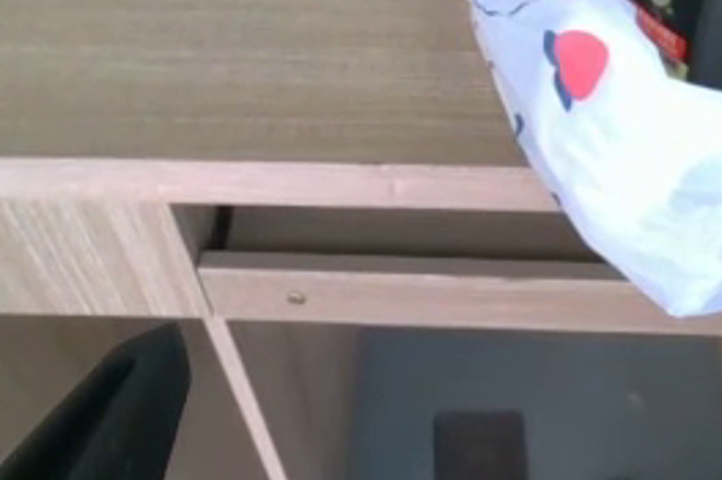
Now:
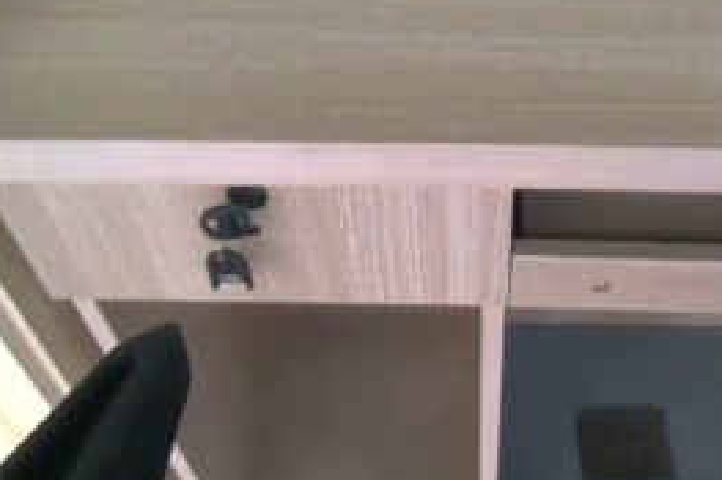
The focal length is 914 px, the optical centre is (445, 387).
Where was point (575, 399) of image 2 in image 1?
[435, 403]
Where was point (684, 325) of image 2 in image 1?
[553, 330]
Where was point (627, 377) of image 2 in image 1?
[489, 382]
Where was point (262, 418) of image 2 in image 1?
hidden
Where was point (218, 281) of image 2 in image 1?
out of view
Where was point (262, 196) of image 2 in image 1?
out of view
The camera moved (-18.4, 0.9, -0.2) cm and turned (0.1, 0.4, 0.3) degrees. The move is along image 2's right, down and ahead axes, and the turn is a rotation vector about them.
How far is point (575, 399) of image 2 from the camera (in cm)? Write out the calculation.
Match in image 1: (435, 403)
Lens distortion: small
Without the rotation = (435, 403) rotated by (-0.1, -0.4, -0.3) degrees = (429, 405)
Disparity in x = 429 − 575 = -146 px
Pixels from centre = 429 − 445 = -16 px
Depth = (focal length × move right − pixels from centre × move ahead) ÷ disparity = (914 × (-18.4) − (-16) × (-0.2)) ÷ (-146) = (-16817.6 − 3.2) ÷ (-146) = -16820.8 ÷ (-146) = 115.2 cm
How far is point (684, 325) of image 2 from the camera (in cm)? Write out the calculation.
Match in image 1: (553, 330)
Lens distortion: small
Without the rotation = (553, 330) rotated by (-0.1, -0.4, -0.3) degrees = (546, 331)
Disparity in x = 546 − 684 = -138 px
Pixels from centre = 546 − 445 = 101 px
Depth = (focal length × move right − pixels from centre × move ahead) ÷ disparity = (914 × (-18.4) − 101 × (-0.2)) ÷ (-138) = (-16817.6 − (-20.2)) ÷ (-138) = -16797.4 ÷ (-138) = 121.7 cm
